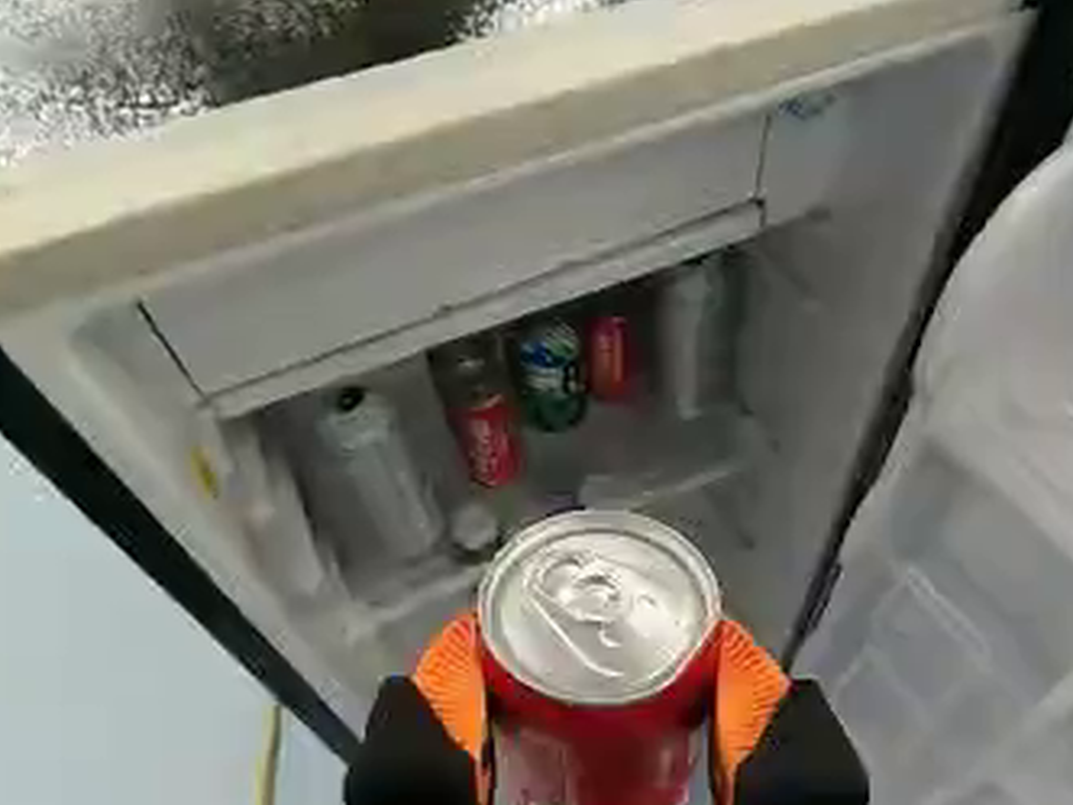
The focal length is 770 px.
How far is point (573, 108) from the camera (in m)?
0.272
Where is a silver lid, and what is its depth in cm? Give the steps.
Pixel: (596, 602)
Endpoints: (479, 607), (719, 607)
Size in pixels = 719 - 479 = 240 px
Physical size ≈ 5.2 cm
Depth = focal length · physical size / size in pixels = 770 · 5.2 / 240 = 16.7 cm
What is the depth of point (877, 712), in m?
0.572
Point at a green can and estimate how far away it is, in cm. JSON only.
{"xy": [547, 360], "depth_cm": 62.8}
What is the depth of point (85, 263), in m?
0.240
